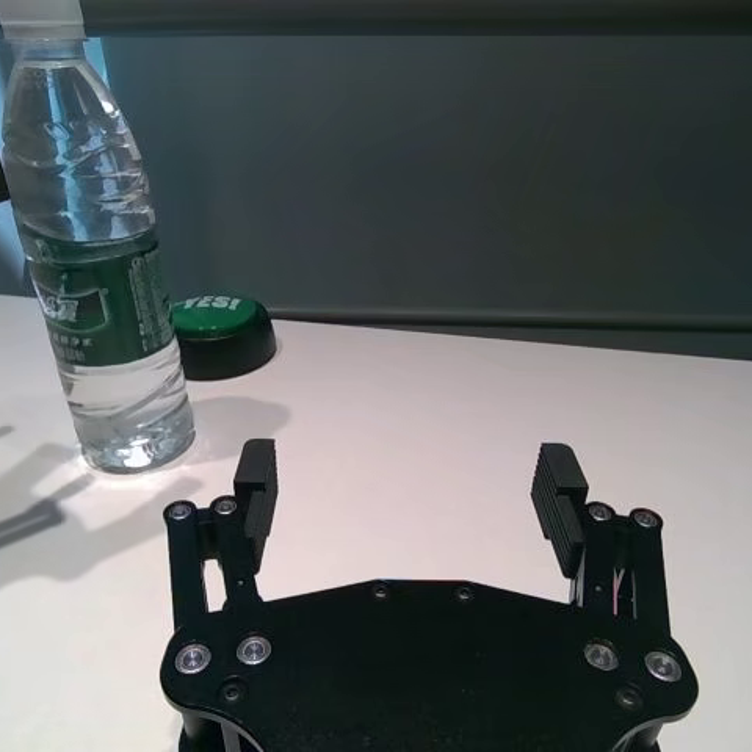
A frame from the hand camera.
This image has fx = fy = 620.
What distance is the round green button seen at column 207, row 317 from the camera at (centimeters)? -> About 42.7 cm
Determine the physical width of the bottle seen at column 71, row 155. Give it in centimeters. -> About 5.7 cm
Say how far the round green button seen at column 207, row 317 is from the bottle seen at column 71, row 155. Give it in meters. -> About 0.180 m
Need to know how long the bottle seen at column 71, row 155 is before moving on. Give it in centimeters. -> About 20.3 cm
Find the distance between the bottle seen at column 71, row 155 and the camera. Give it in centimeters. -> About 25.4 cm
